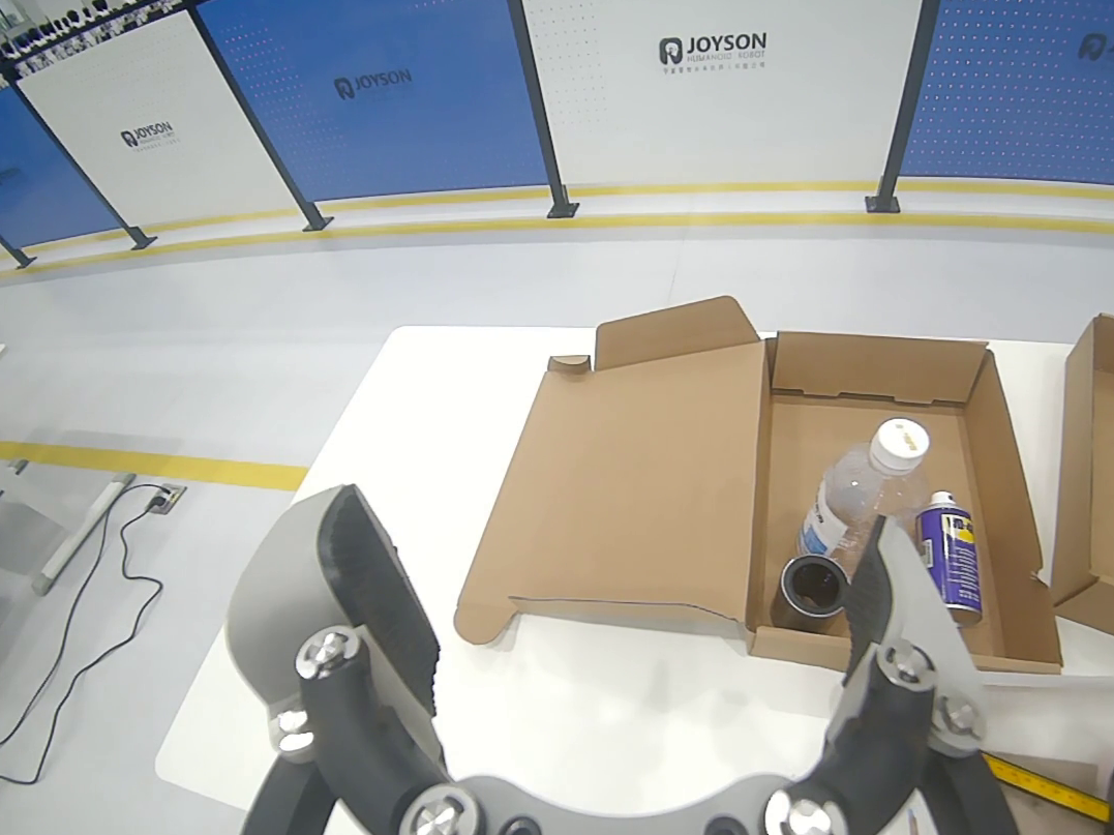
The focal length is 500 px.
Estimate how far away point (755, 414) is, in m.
0.467
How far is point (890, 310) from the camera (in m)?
1.739
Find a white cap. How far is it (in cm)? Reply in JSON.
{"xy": [902, 441], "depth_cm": 29.2}
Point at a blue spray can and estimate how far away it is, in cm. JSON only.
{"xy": [947, 539], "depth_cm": 39.9}
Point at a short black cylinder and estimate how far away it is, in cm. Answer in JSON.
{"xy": [810, 596], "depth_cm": 37.7}
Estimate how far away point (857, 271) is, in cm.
187.8
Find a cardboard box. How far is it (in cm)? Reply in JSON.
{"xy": [667, 468], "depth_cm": 47.2}
